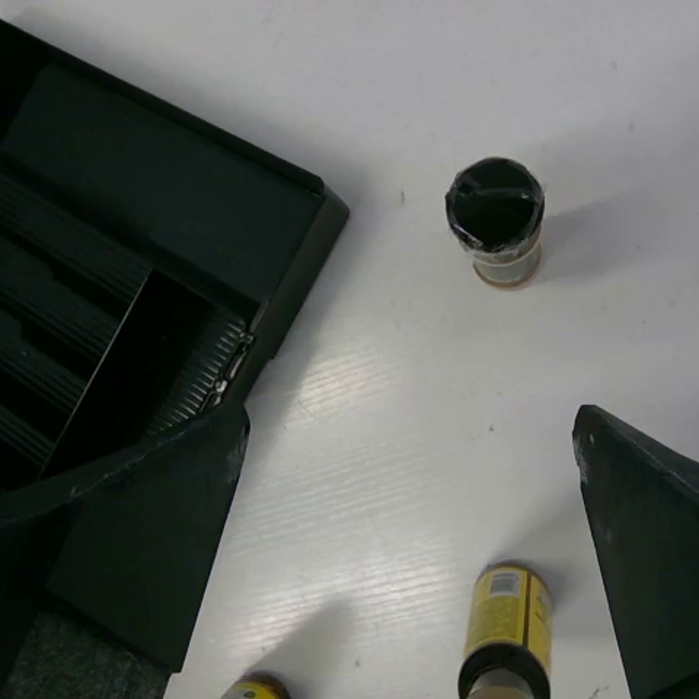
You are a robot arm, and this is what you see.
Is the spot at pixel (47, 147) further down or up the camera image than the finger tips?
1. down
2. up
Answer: 2
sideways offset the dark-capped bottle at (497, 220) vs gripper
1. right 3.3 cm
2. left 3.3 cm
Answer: 1
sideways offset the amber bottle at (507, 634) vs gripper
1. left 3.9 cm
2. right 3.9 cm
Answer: 2
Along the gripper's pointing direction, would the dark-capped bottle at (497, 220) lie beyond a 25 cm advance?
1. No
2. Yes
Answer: 1
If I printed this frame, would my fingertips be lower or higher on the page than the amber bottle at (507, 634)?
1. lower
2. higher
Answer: 2
